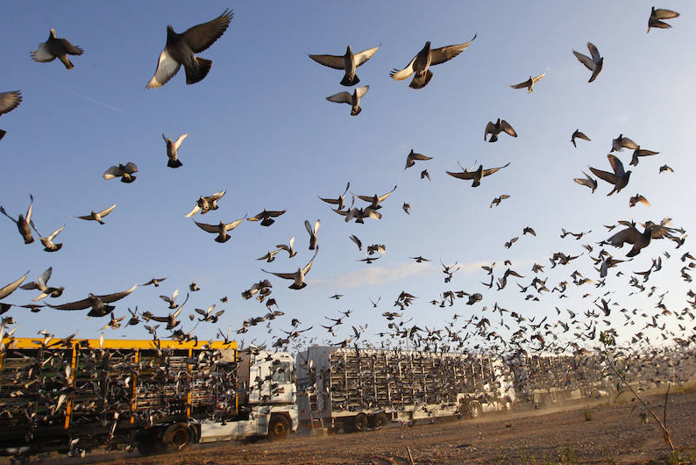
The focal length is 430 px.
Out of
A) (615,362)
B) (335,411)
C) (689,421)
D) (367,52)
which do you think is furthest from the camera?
(335,411)

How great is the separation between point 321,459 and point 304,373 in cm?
1276

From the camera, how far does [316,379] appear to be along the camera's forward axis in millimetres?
24464

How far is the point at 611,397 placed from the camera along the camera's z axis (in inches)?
2144

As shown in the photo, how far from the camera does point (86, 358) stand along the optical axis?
1472 cm

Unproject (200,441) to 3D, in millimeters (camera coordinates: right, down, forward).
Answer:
(-5823, 8267, 17002)

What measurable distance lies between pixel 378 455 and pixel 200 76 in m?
12.3

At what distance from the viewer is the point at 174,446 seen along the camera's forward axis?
53.4 ft

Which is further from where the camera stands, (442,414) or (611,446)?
(442,414)

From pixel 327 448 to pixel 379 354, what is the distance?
1245cm

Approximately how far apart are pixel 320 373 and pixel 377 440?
6.76 meters

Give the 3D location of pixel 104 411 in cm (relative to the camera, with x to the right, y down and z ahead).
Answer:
(-807, 596, 1436)

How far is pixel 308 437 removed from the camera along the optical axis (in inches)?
909

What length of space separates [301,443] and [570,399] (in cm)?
4697

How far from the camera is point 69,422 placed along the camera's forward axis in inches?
549

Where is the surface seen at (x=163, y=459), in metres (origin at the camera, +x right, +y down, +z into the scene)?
(-6.47, 7.97, 15.15)

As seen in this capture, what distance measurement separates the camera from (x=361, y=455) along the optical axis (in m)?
13.8

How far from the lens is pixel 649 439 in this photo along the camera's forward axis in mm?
12921

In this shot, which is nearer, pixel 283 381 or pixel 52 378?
pixel 52 378

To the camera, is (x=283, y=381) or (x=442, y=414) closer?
(x=283, y=381)

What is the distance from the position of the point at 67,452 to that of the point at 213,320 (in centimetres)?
659

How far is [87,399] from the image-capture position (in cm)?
1449

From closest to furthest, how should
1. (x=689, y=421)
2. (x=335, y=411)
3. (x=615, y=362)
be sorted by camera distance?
1. (x=615, y=362)
2. (x=689, y=421)
3. (x=335, y=411)
